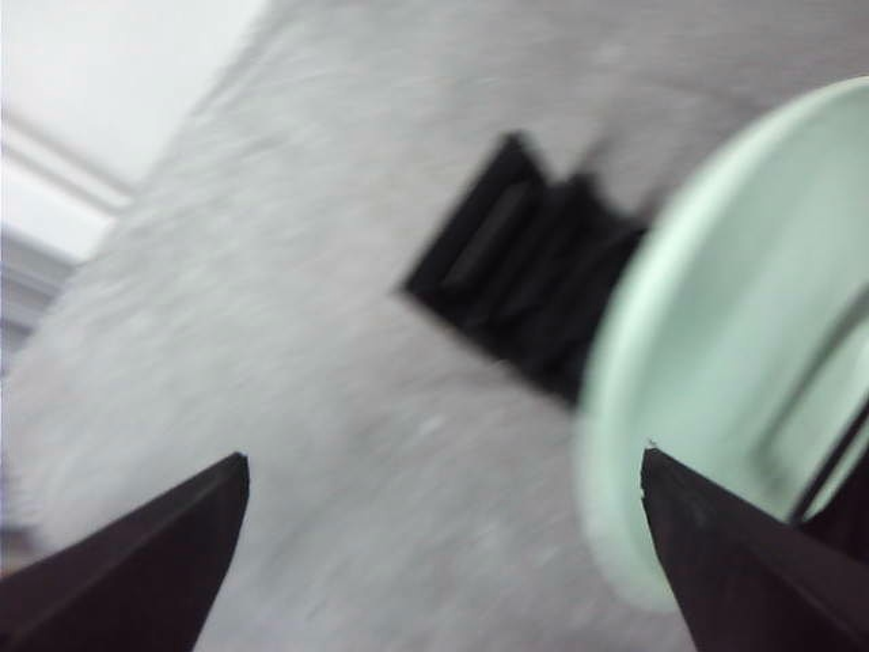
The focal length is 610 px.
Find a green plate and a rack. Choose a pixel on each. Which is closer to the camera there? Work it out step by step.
Green plate: pixel (733, 353), depth ≈ 23.0 cm
Rack: pixel (516, 272), depth ≈ 36.2 cm
Comparison: 23.0 < 36.2
Answer: green plate
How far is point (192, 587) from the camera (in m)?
0.10
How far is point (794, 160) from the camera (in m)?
0.20
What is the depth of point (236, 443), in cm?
48.1
